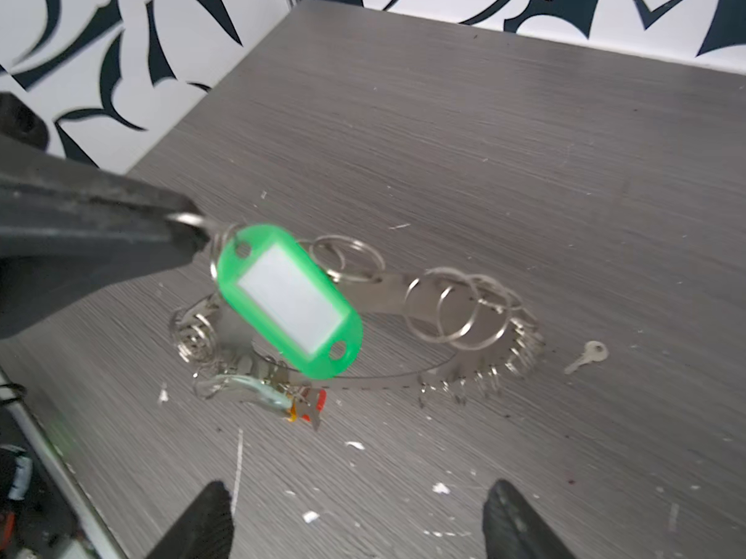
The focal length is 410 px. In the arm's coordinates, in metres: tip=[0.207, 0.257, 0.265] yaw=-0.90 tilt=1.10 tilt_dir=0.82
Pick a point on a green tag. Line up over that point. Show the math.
Green tag: pixel (289, 304)
Going straight down, the gripper lands at: (455, 549)
Offset right in the image ≈ -0.014 m
Offset up in the image ≈ 0.042 m
Image right, in the arm's axes = (cos(yaw), sin(yaw)) = (cos(-0.90), sin(-0.90)) = (0.622, -0.783)
Image up, in the arm's axes = (-sin(yaw), cos(yaw)) = (0.783, 0.622)
Move = offset right × image right + offset up × image up = -0.014 × (0.622, -0.783) + 0.042 × (0.783, 0.622) = (0.024, 0.037) m
Target = tip + move = (0.207, 0.257) + (0.024, 0.037) = (0.231, 0.294) m
Distance to move = √(0.024² + 0.037²) = 0.044 m
Lined up to begin with (within 0.02 m)? 0.044 ≥ 0.02, so no
